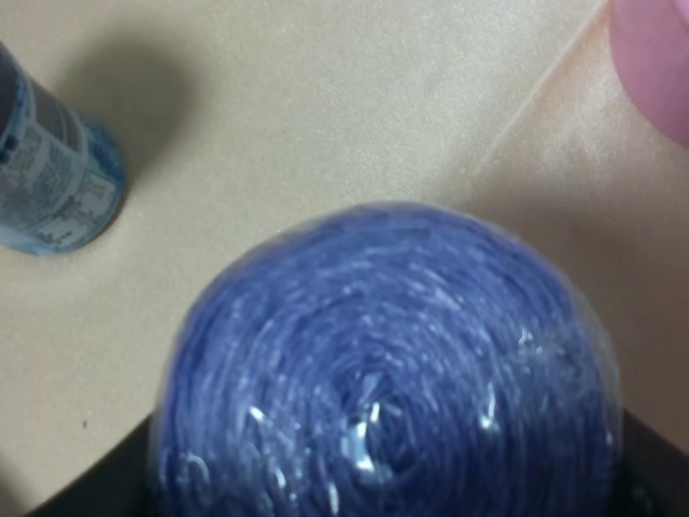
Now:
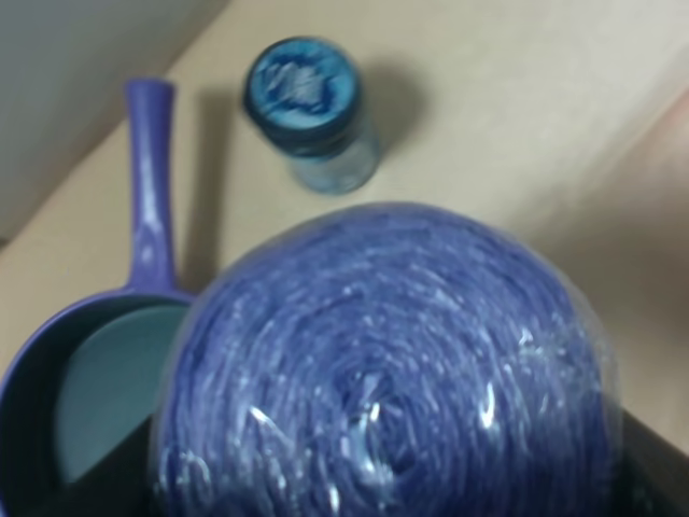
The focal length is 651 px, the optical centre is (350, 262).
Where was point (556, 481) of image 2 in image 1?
on the gripper
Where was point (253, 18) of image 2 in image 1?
out of view
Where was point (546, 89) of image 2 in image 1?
[374, 51]
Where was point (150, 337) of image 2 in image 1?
out of view
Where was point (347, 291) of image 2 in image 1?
moved
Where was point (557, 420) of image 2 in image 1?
moved
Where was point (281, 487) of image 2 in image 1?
moved
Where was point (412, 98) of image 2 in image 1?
[170, 86]
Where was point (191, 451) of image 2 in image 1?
moved
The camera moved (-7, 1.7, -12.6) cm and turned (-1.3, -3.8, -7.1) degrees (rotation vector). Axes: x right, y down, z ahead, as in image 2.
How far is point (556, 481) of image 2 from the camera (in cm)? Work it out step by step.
In image 1: it moves with the camera, so can't triangulate
Estimated depth ≈ 7.2 cm
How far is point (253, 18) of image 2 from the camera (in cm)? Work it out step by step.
In image 1: out of view, so can't triangulate
Estimated depth ≈ 36.3 cm
